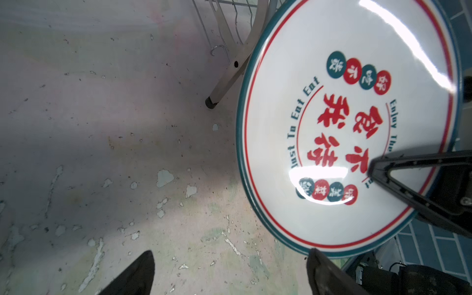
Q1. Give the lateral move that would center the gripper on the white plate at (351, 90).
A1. Probably 0.098 m to the right.

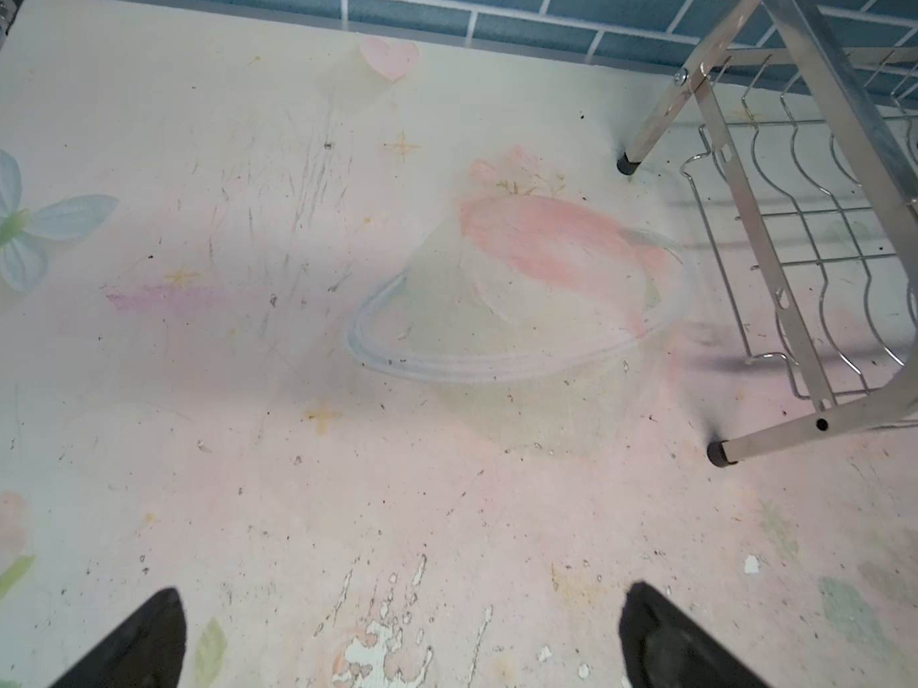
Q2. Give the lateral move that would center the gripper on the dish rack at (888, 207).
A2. Probably 0.206 m to the right.

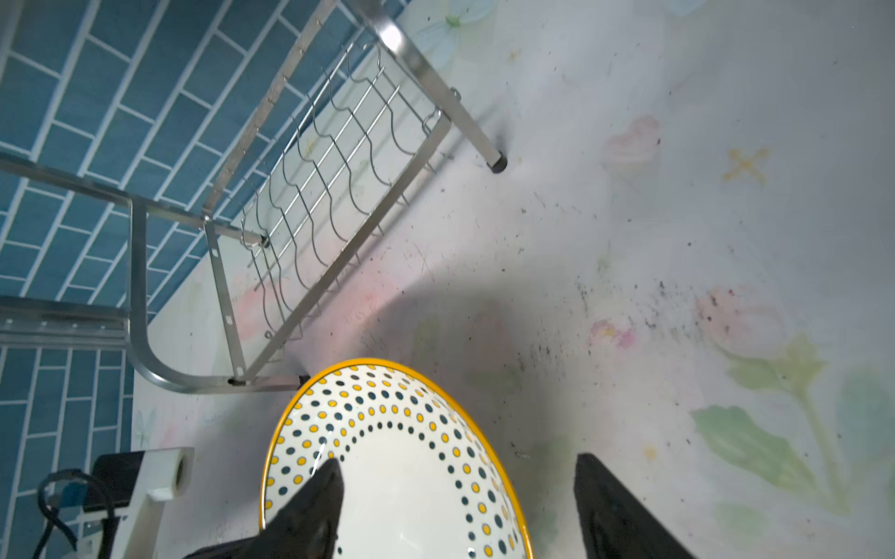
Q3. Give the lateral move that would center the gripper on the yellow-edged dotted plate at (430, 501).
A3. Probably 0.016 m to the left.

